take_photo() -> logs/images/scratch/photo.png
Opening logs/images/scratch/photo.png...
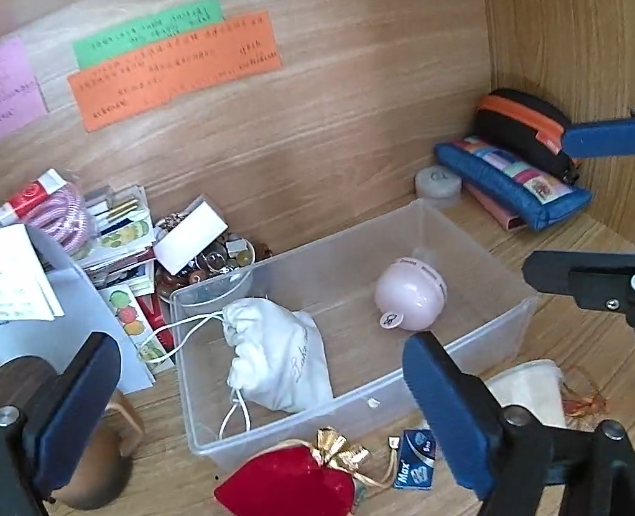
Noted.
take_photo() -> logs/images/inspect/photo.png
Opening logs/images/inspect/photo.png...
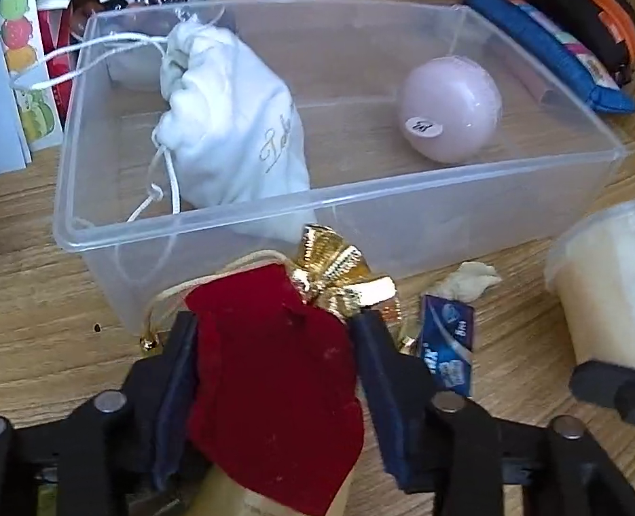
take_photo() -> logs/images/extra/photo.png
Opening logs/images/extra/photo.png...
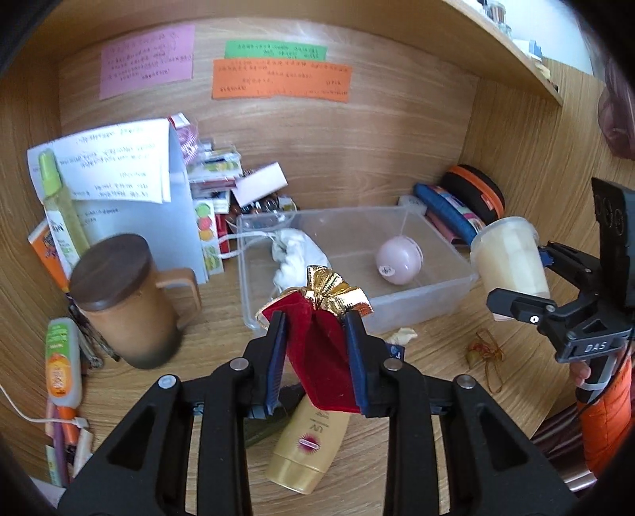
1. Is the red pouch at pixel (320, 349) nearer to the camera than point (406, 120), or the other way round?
red pouch at pixel (320, 349)
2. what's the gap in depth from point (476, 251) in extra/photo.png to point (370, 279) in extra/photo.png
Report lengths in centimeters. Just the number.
16.3
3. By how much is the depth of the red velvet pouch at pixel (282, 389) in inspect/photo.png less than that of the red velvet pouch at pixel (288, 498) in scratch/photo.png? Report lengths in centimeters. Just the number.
9.0
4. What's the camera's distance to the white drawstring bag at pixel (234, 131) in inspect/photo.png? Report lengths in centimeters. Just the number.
15.2
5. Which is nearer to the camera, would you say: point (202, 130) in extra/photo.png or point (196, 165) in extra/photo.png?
point (196, 165) in extra/photo.png
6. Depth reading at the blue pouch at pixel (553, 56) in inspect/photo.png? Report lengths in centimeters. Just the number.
30.4
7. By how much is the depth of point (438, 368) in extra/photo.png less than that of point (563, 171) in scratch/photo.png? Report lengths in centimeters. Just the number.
14.7
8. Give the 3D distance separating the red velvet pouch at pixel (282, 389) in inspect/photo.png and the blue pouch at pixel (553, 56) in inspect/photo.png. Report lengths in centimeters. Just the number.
36.7
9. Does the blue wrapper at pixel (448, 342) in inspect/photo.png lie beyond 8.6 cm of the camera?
Yes
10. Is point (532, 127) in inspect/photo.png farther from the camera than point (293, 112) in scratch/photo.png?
No
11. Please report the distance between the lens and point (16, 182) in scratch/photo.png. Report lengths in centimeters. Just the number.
28.9
